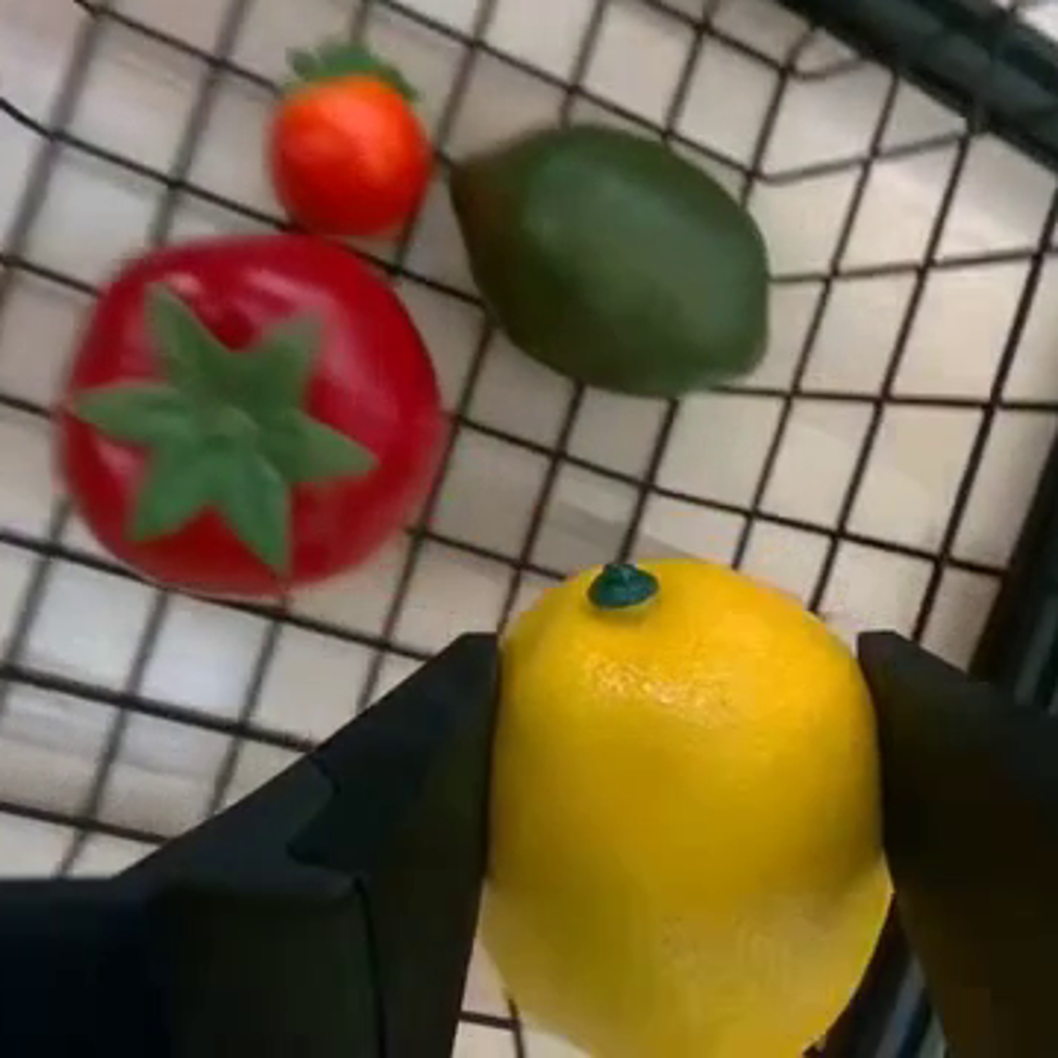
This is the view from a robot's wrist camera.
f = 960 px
> To bring the lemon at pixel (689,880) over to the green fruit at pixel (618,248), does the robot need to move it down or up in the image?
up
> In comparison to the red tomato at pixel (251,283), how is the lemon at pixel (689,880) placed relative to the camera: closer or farther?
closer
> Would the red tomato at pixel (251,283) be too wide to fit between fingers spread 10 centimetres apart? Return a boolean.
false
> Moving the lemon at pixel (689,880) toward the red tomato at pixel (251,283): up or down, as seen in the picture?
up
> does moving the lemon at pixel (689,880) to the green fruit at pixel (618,248) mean bringing it closer to the camera or farther from the camera?
farther
